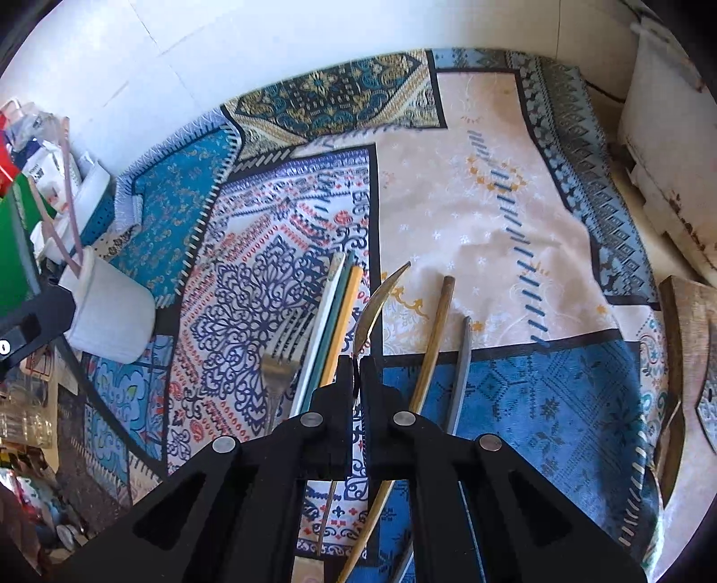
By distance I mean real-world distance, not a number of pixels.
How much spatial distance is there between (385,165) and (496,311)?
152 mm

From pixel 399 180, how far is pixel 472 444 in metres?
0.198

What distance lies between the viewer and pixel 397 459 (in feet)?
0.225

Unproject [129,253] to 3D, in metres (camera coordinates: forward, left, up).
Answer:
(0.284, 0.298, 0.058)

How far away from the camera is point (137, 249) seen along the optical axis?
11.03 inches

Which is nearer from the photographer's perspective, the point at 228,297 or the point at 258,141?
the point at 228,297

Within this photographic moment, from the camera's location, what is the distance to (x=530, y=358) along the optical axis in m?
0.139

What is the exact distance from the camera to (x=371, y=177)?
21.9 cm

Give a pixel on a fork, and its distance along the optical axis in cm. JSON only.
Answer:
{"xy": [280, 359], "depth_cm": 17.0}

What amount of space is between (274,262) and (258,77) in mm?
233

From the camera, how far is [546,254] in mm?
156

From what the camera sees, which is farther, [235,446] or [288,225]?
[288,225]

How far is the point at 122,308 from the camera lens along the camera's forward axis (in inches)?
7.14

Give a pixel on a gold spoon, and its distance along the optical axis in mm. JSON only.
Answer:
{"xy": [374, 310], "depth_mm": 134}

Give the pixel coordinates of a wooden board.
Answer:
(690, 359)

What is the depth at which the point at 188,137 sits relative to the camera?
11.09 inches

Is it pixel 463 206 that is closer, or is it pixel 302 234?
pixel 463 206

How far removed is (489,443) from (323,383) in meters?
0.111

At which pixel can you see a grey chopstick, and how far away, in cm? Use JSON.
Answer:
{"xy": [462, 368], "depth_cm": 14.3}

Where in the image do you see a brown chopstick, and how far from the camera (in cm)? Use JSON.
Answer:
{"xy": [433, 341], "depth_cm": 15.3}

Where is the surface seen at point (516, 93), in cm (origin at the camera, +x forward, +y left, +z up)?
(19.3, -17.4, 21.3)

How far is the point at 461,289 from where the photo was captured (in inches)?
6.52
